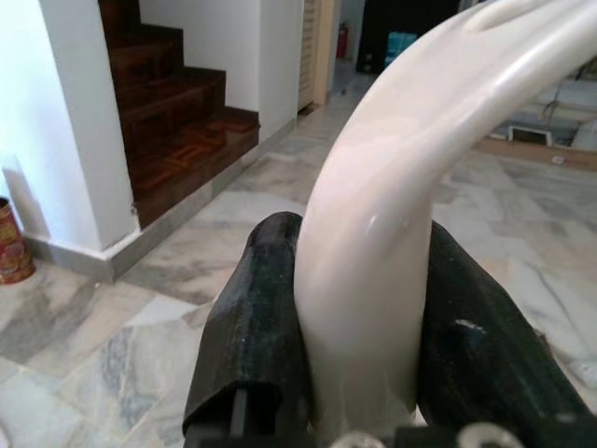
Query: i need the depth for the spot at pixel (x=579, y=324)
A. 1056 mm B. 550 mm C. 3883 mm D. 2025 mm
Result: A.
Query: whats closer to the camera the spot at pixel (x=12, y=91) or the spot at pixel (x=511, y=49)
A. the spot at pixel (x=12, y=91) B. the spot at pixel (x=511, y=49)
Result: B.
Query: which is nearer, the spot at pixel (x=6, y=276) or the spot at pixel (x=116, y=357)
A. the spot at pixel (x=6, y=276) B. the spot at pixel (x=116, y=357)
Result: B.
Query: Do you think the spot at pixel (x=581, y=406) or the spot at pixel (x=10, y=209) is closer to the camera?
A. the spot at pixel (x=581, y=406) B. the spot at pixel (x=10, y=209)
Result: A.
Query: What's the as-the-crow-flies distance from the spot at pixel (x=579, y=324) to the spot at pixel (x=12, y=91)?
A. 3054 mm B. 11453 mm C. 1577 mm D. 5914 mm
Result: C.
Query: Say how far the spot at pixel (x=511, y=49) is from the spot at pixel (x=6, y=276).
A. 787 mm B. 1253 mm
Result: B.
